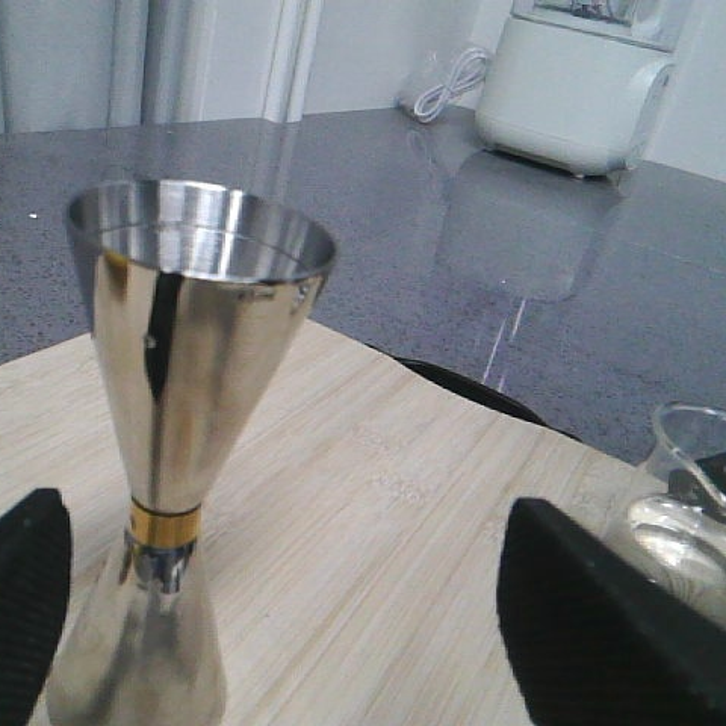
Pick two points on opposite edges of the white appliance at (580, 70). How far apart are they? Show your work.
True size ~ 20.0 cm
Edges: (500, 44), (659, 96)
Size in the image = sqrt((659 - 500)**2 + (96 - 44)**2) = 167 px
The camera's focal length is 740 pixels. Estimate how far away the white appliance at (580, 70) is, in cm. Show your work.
Distance from the camera = focal length * true size / size in the image = 740 * 20.0 / 167 = 88.6 cm
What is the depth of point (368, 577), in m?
0.22
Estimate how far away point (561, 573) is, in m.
0.10
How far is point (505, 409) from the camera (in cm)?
34.8
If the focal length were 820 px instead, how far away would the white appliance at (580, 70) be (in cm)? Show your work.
Distance from the camera = focal length * true size / size in the image = 820 * 20.0 / 167 = 98.2 cm
